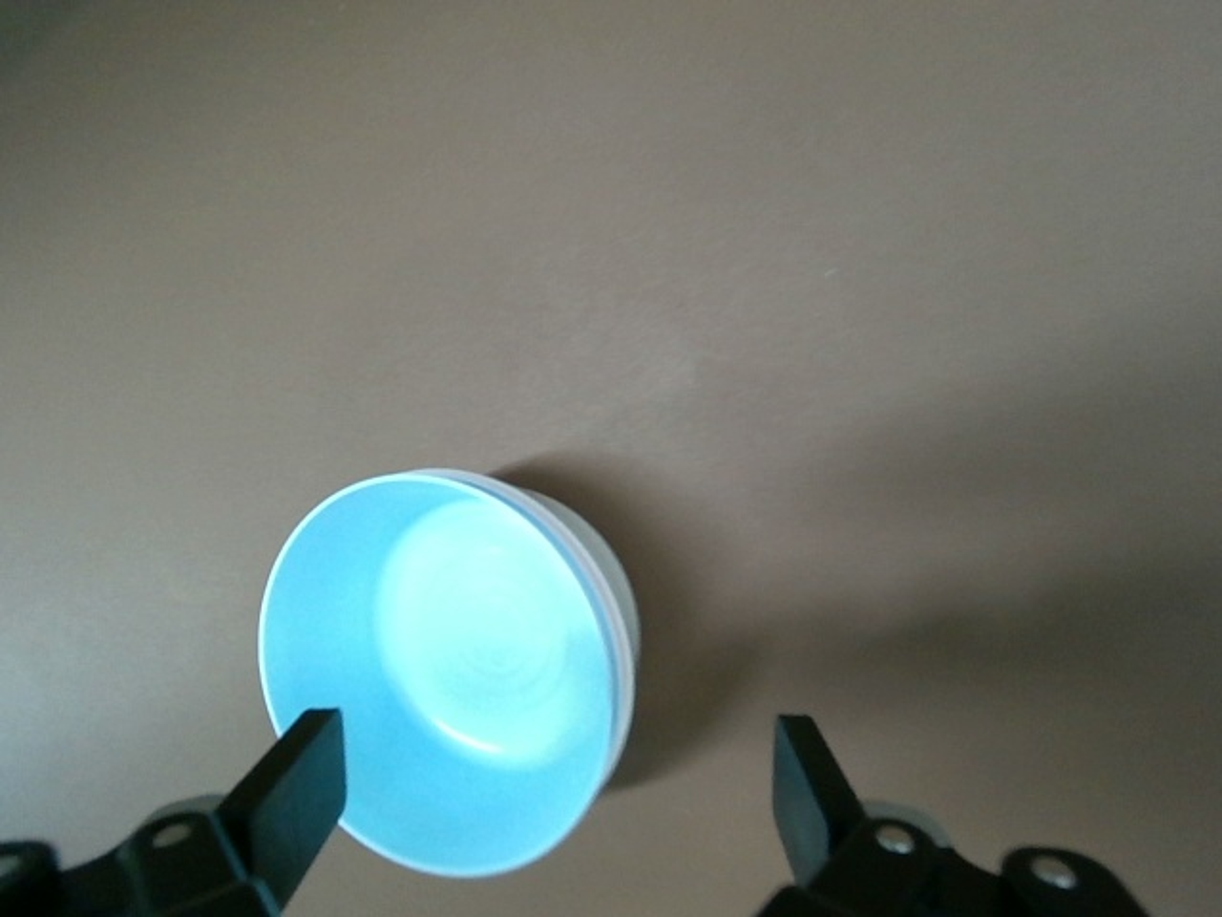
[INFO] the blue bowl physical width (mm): 118
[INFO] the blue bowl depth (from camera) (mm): 261
